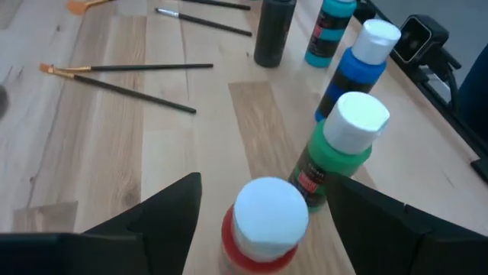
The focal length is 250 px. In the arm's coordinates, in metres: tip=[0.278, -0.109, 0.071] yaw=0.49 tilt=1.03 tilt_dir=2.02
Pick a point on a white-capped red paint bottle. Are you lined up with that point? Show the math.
White-capped red paint bottle: pixel (263, 224)
Where the gripper would land if lowered vertically: (250, 242)
Gap right in the picture ≈ -0.005 m, after correcting for the viewing angle (in raw pixels, the point is right of the landing spot)
Gap up in the picture ≈ -0.024 m, after correcting for the viewing angle (in raw pixels, the point is above the landing spot)
Picture right, in the arm's axes = (cos(yaw), sin(yaw)) = (cos(0.49), sin(0.49)) = (0.882, 0.471)
Picture up, in the arm's axes = (-sin(yaw), cos(yaw)) = (-0.471, 0.882)
Move = gap right · picture right + gap up · picture up = -0.005 · (0.882, 0.471) + (-0.024) · (-0.471, 0.882) = (0.007, -0.024) m
New position = tip + move = (0.278, -0.109) + (0.007, -0.024) = (0.285, -0.133) m
Distance to move = √(0.007² + (-0.024)²) = 0.025 m
Lined up (within 0.02 m)? 0.025 ≥ 0.02, so no
